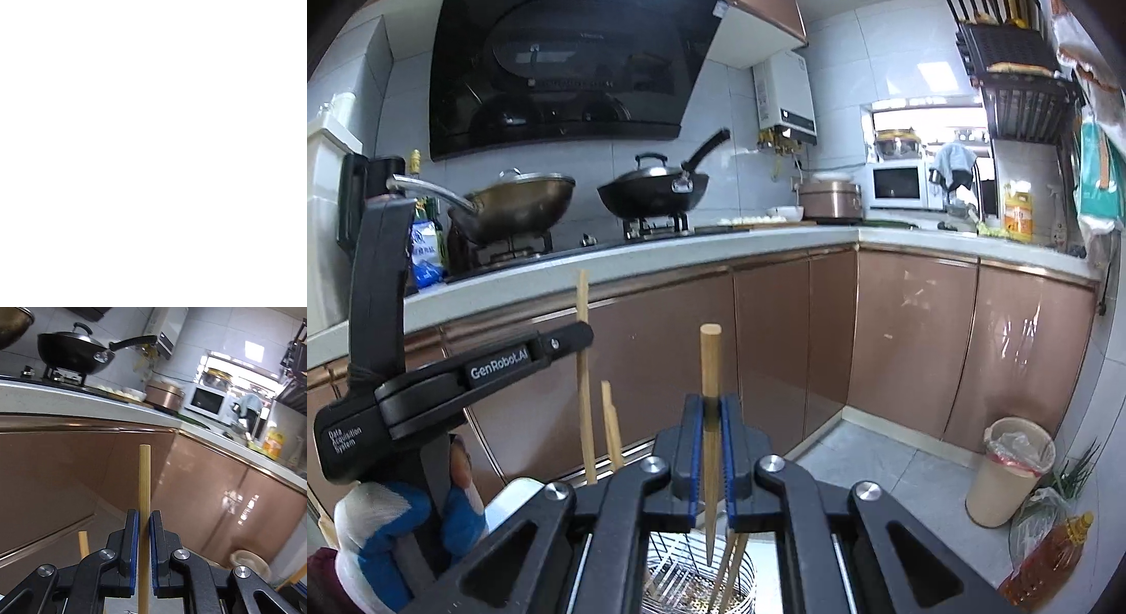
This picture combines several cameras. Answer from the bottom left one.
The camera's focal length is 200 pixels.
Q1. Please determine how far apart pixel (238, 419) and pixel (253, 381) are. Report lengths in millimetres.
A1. They're about 527 mm apart.

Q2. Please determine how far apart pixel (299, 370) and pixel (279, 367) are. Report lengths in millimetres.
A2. They're about 566 mm apart.

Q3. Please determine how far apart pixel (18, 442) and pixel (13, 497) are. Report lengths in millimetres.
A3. They're about 118 mm apart.

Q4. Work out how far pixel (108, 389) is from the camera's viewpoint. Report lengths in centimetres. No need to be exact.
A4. Maybe 125 cm.

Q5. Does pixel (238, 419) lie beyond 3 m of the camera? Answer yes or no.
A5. no

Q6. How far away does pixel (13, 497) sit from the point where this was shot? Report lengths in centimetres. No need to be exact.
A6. Somewhere near 32 cm.

